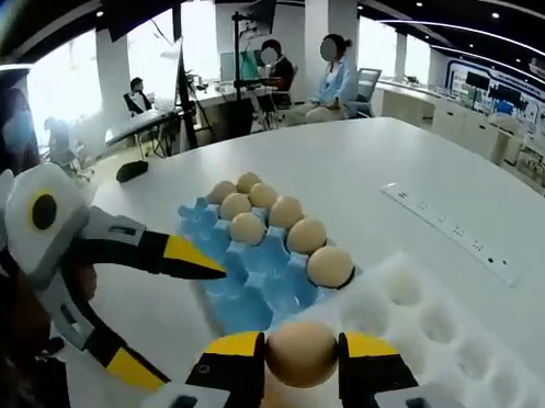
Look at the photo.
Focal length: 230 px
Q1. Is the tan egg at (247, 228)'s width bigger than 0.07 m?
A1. no

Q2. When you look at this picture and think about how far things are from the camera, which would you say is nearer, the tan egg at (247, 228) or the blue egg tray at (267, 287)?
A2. blue egg tray

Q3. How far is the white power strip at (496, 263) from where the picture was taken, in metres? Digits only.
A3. 0.260

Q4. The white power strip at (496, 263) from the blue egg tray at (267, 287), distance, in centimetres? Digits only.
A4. 33.8

